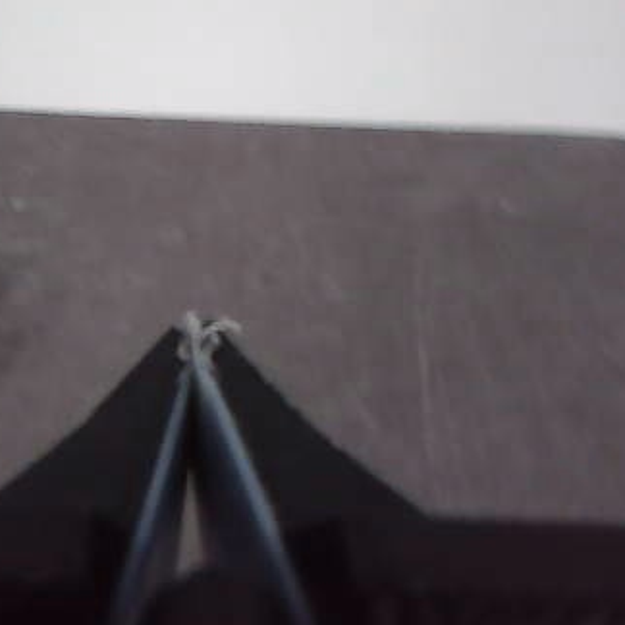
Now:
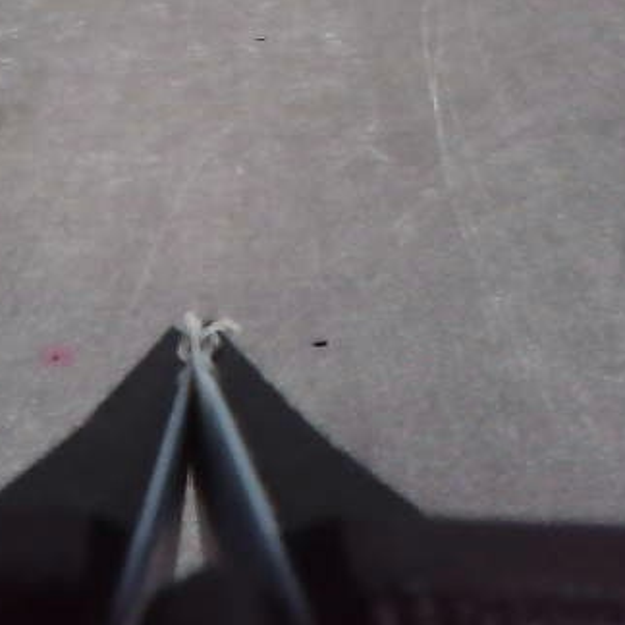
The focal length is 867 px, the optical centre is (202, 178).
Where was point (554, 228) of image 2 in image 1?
hidden
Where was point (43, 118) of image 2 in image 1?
[59, 345]
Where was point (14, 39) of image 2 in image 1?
[40, 255]
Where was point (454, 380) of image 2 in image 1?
out of view
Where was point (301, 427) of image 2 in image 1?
on the gripper
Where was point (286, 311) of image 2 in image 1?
hidden
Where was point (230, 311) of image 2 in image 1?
hidden
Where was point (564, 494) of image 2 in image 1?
out of view
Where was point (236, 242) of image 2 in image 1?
hidden
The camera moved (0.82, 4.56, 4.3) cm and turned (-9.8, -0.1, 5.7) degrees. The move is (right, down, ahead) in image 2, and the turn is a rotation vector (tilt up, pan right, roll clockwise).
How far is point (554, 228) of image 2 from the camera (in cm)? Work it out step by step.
Match in image 1: hidden, so can't triangulate
Depth ≈ 33.8 cm
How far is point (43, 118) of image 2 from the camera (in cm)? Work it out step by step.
Match in image 1: (59, 345)
Lens distortion: small
Corrected for the turn = (59, 345) rotated by (9.8, 0.1, -5.7) degrees = (73, 208)
Shift in y = 208 - 118 = 90 px
Pixels from centre = 208 - 178 = 30 px
Depth = (focal length · move down - pixels from centre · move ahead) / shift = (867 · 4.56 - 30 · 4.3) / 90 = (3953.52 - 129) / 90 = 3824.52 / 90 = 42.5 cm
